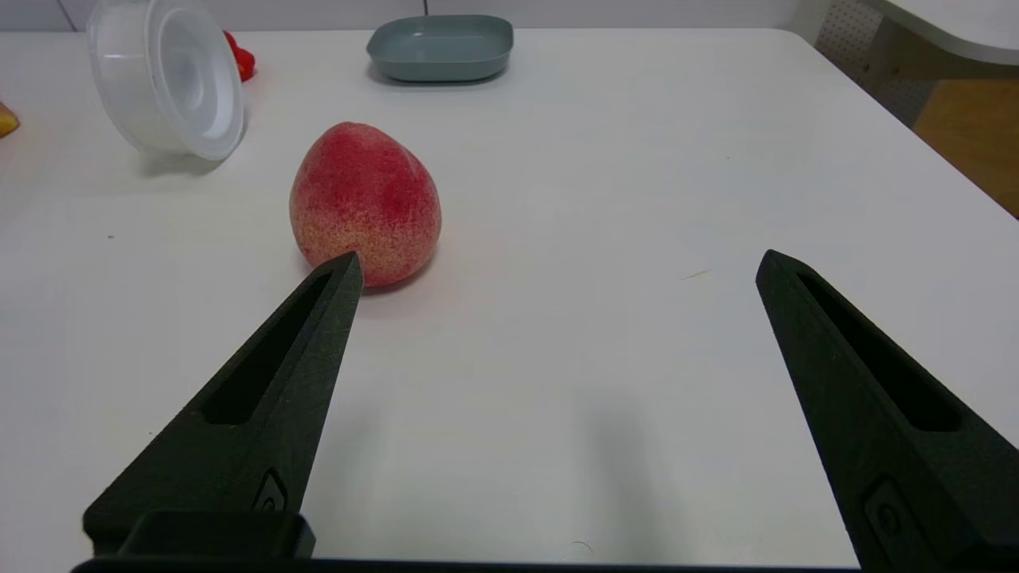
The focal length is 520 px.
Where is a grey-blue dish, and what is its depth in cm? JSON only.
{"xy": [441, 48], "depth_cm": 52.1}
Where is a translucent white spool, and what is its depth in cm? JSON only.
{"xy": [166, 76], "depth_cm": 31.6}
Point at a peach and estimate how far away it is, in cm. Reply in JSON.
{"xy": [366, 202], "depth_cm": 22.0}
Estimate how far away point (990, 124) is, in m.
1.86
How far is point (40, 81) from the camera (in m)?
0.48
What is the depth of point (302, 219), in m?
0.23
